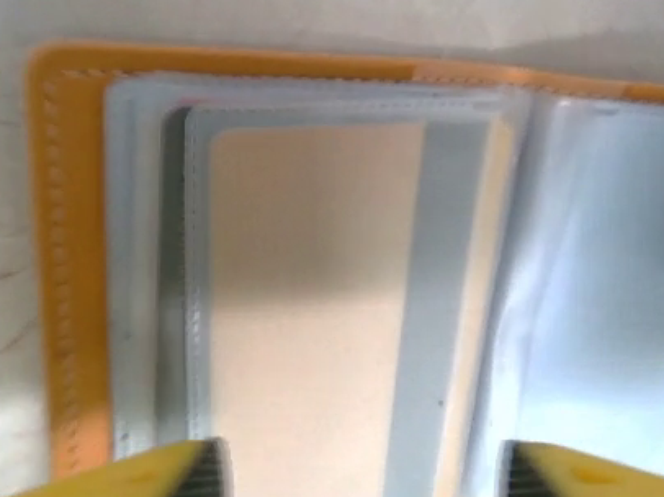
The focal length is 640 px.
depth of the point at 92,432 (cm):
10.4
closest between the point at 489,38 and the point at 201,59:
point at 201,59
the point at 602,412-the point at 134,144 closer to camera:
point at 134,144
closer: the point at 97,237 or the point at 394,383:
point at 97,237
